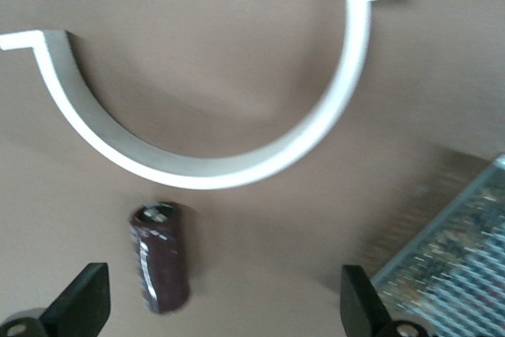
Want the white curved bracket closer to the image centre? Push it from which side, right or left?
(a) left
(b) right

(a)

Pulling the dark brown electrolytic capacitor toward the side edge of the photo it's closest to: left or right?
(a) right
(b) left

(b)

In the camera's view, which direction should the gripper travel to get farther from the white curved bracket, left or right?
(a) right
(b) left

(a)

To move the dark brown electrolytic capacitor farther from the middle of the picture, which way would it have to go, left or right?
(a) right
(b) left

(b)

